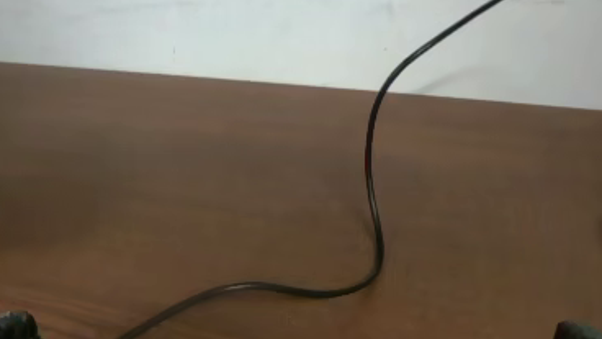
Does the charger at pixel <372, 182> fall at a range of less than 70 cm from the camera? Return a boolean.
true
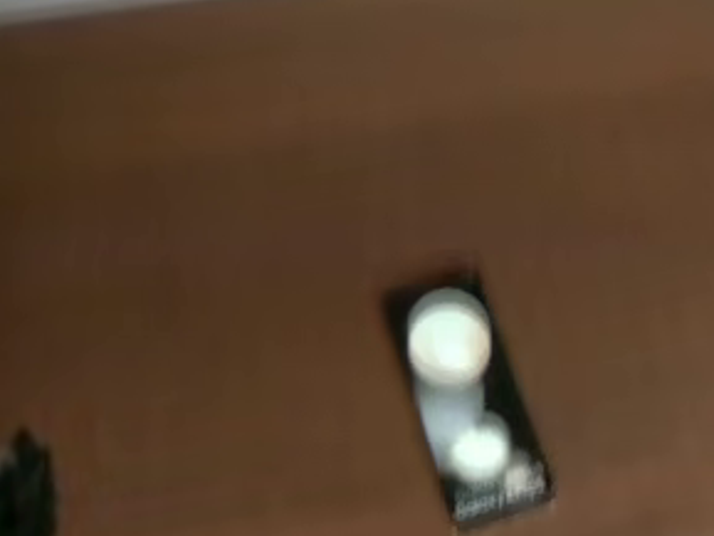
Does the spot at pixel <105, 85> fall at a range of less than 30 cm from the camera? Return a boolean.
false
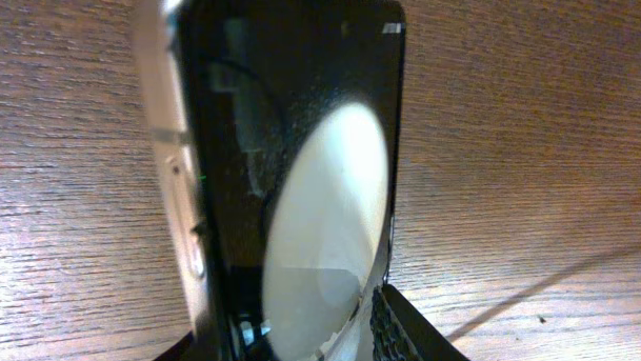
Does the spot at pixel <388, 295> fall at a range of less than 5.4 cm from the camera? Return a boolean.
false
